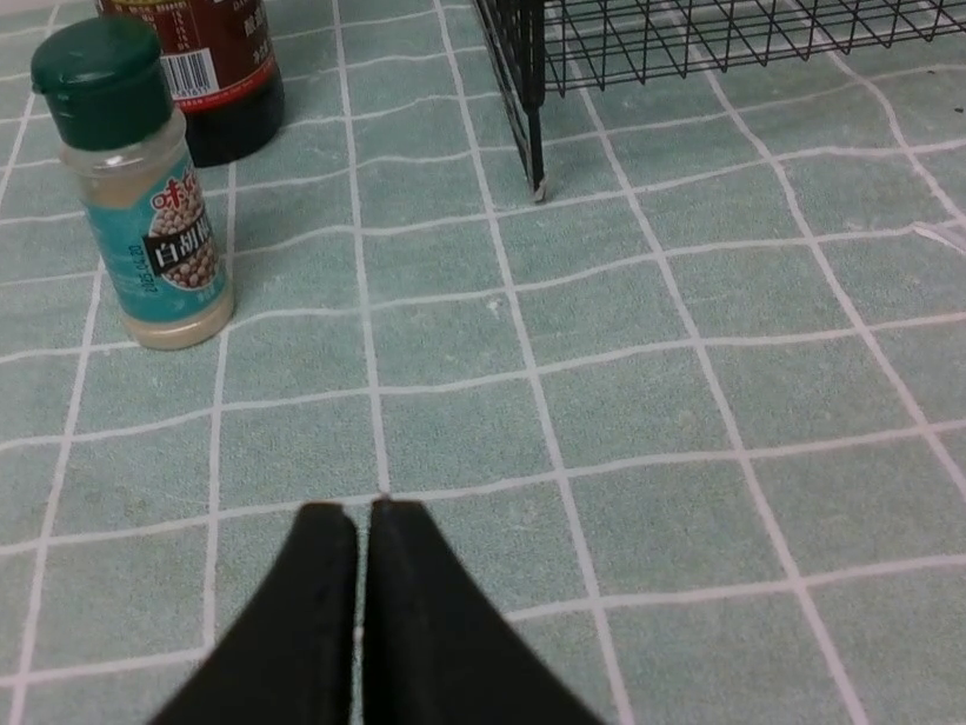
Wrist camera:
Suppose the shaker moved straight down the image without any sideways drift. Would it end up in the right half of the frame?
no

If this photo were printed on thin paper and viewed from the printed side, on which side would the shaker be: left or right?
left

